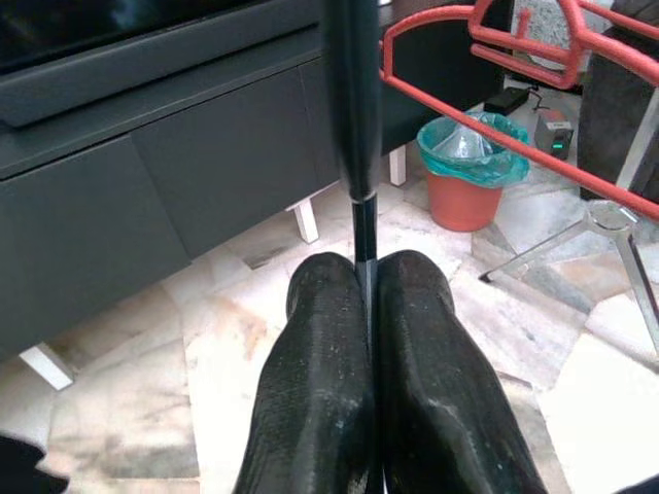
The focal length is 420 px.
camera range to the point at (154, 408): 0.89 metres
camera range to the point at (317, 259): 0.09 metres
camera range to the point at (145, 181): 0.77 metres
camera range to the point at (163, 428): 0.86 metres
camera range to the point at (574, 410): 0.78 metres
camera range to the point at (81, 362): 1.01 metres
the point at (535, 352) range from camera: 0.88 metres
